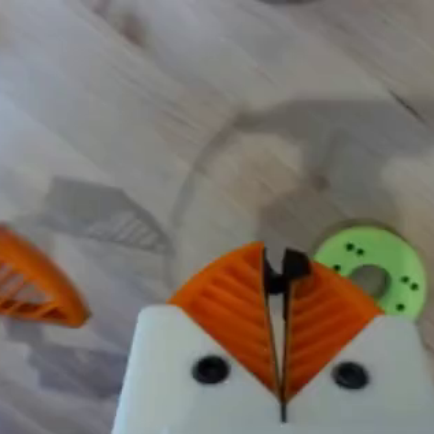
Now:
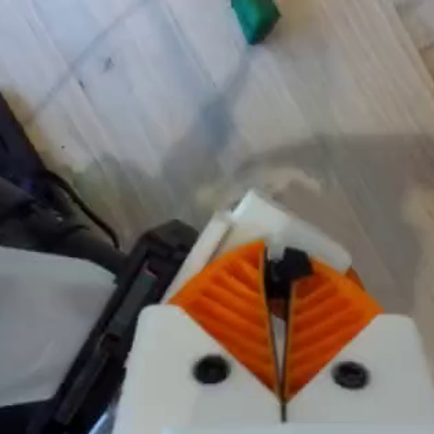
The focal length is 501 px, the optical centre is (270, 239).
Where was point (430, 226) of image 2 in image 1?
[186, 168]
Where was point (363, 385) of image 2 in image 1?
on the gripper
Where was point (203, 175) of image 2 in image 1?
out of view
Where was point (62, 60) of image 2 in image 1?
out of view
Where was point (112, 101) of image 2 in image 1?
out of view
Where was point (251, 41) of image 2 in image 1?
out of view
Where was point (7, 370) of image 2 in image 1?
out of view
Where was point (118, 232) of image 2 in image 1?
out of view
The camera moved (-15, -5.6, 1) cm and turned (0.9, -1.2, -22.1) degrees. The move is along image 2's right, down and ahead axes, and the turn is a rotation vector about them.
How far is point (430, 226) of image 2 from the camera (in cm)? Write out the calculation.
Same point in image 1: (186, 168)
Lens distortion: small
With the camera's turn undone = (186, 168) rotated by (-0.9, 1.2, 22.1) degrees = (228, 152)
Shift in x = 228 - 430 = -202 px
Pixels from centre = 228 - 270 = -42 px
Depth = (focal length * move right - pixels from centre * move ahead) / shift = (501 * (-15) - (-42) * 1) / (-202) = (-7515 - (-42)) / (-202) = -7473 / (-202) = 37.0 cm
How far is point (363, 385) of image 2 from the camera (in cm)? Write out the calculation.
Same point in image 1: it moves with the camera, so can't triangulate
Depth by eye ~ 13.3 cm
